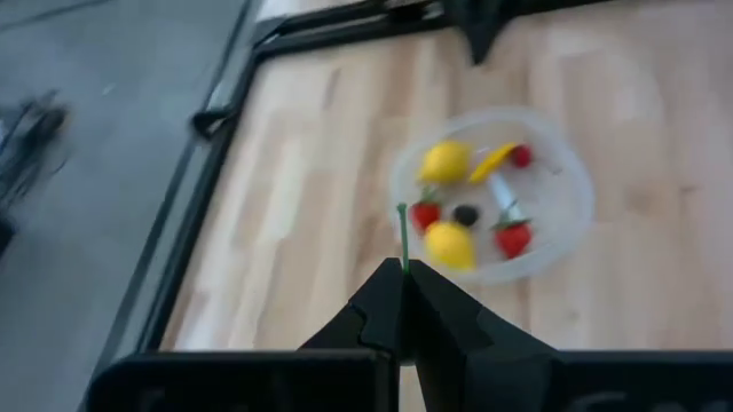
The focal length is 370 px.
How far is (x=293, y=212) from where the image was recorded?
45.9 cm

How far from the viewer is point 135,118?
246.6 cm

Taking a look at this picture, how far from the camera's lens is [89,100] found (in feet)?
8.427

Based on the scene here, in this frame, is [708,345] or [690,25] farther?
[690,25]

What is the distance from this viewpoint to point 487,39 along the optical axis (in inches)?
13.30

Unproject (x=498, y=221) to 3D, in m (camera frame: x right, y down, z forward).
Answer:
(0.130, 0.012, 0.373)

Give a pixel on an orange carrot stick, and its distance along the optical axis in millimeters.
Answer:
(493, 163), 383 millimeters

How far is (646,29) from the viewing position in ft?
1.356

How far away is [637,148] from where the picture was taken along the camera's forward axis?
359 millimetres

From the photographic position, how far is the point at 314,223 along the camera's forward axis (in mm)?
443

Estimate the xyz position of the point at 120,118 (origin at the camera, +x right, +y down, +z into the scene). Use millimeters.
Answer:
(-1674, -614, 2467)

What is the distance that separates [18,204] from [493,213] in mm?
2684

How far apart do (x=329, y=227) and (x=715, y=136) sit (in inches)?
15.37

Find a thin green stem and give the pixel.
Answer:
[403, 238]

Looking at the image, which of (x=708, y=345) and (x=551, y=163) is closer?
(x=708, y=345)

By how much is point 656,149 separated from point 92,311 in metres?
2.152

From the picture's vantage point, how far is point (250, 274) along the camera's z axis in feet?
1.481

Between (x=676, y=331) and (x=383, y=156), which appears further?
(x=383, y=156)

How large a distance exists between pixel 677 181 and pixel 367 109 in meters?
0.342
